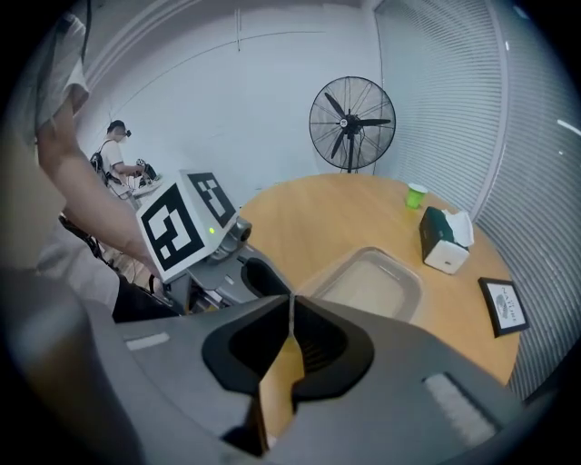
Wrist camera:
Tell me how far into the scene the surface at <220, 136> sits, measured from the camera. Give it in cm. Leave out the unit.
130.1
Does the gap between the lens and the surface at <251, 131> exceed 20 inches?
yes
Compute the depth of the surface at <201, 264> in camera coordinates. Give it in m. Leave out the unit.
0.099
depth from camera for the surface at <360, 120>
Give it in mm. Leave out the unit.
817
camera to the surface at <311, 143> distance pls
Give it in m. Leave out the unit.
1.369
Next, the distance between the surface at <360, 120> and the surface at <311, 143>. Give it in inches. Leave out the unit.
25.3
